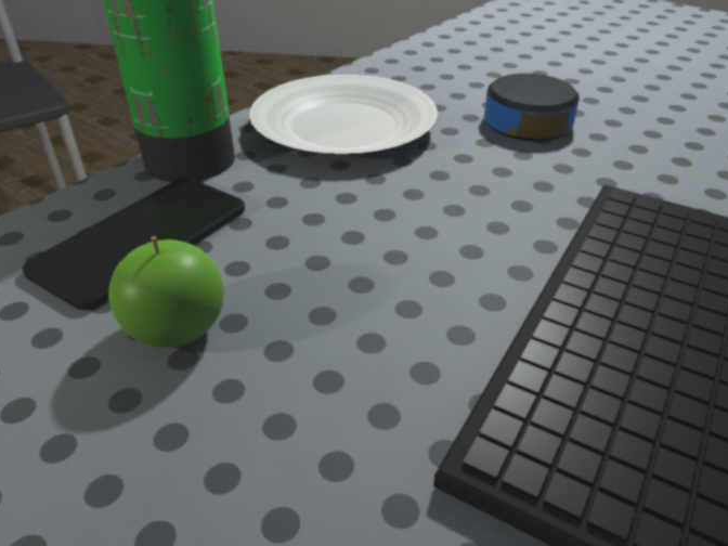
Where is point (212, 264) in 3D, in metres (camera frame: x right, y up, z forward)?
(-0.086, 0.005, 0.356)

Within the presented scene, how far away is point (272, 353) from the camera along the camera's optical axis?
0.360m

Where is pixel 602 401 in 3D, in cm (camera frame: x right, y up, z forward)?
(12.0, -6.4, 31.0)

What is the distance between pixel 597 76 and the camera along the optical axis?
0.696 metres

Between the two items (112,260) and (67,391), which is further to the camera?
(112,260)

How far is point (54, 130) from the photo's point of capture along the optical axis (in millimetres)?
2498

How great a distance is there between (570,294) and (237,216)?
24.6cm

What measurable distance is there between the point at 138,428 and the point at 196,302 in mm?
70

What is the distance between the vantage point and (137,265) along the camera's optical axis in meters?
0.335

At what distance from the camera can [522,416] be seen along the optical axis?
30.3cm

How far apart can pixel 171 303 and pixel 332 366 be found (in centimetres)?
9.3

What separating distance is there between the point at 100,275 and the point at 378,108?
32.5 cm

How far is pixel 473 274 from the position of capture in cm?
41.7

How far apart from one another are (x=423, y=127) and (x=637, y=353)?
29.5 centimetres

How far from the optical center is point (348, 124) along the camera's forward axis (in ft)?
1.934

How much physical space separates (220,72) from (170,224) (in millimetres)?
132

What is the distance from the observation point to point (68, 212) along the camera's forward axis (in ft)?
1.565

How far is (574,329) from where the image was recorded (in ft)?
1.164

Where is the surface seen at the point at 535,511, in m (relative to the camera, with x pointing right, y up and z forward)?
(0.074, -0.103, 0.267)
